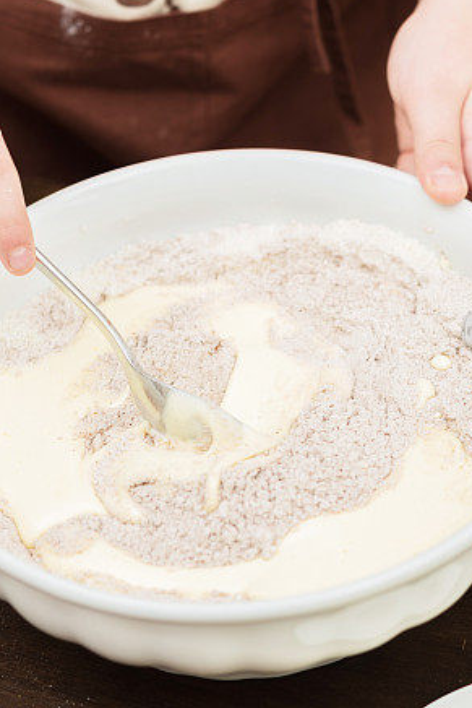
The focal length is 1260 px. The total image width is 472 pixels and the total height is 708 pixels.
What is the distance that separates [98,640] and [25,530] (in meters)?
0.09

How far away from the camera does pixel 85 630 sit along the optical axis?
0.67 m

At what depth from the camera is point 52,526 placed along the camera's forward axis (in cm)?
73

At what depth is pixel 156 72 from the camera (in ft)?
3.70

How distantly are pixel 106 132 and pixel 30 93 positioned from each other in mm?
77

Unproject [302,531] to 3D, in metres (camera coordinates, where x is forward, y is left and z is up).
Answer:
(0.71, -0.04, -0.10)

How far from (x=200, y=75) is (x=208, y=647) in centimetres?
62

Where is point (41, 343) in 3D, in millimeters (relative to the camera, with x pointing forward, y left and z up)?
(873, 133, 7)

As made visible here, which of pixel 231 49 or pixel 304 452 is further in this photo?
pixel 231 49

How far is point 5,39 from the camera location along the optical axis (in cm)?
109

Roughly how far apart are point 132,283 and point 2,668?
11.5 inches

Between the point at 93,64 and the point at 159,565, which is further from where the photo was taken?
the point at 93,64

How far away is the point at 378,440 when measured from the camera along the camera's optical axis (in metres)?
0.76

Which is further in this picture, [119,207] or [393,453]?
[119,207]

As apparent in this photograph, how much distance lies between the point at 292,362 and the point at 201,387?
61 millimetres

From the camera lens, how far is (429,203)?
890 millimetres

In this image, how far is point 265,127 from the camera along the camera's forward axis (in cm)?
125

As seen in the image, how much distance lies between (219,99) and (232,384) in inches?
16.8

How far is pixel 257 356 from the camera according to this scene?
0.83 m

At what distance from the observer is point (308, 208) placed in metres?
0.94

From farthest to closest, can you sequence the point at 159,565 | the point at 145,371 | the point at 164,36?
1. the point at 164,36
2. the point at 145,371
3. the point at 159,565

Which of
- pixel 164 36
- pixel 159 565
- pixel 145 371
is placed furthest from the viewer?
pixel 164 36

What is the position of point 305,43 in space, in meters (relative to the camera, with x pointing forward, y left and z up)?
(1.18, -0.07, 0.29)
